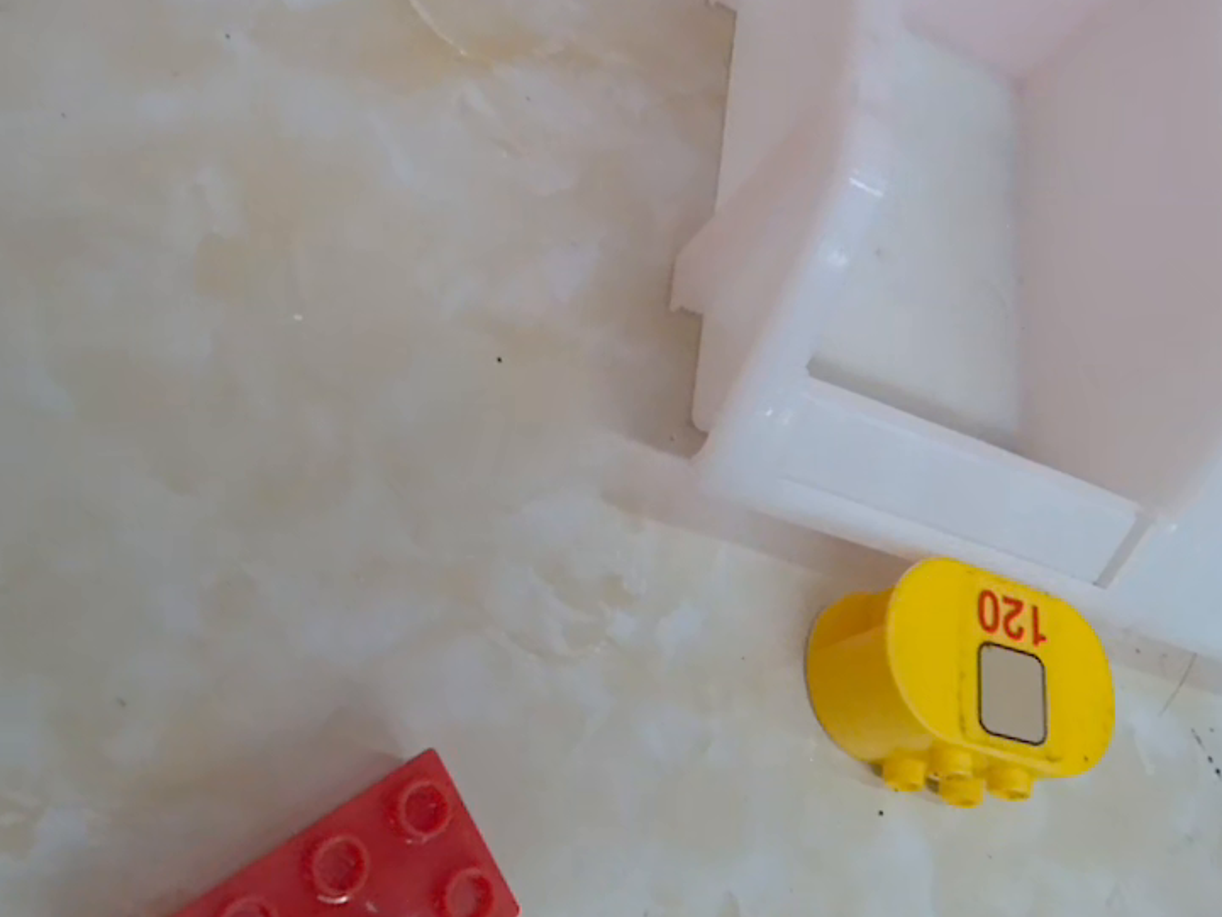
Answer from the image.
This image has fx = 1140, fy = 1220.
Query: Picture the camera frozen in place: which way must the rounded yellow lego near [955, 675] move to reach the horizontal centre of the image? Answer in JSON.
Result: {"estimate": "left"}
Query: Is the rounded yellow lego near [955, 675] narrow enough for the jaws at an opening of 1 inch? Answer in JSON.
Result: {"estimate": false}
